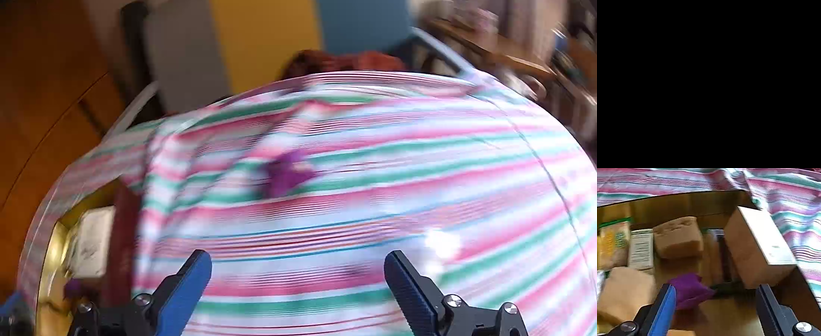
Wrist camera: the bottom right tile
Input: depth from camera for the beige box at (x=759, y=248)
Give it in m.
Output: approximately 0.214 m
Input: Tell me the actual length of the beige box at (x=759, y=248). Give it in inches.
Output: approximately 4.3 in
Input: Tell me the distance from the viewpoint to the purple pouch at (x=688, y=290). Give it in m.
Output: approximately 0.203 m
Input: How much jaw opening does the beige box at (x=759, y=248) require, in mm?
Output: approximately 70 mm
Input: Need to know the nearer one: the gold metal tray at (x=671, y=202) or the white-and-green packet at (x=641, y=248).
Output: the white-and-green packet
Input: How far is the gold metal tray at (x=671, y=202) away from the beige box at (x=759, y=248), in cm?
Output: approximately 17.4 cm
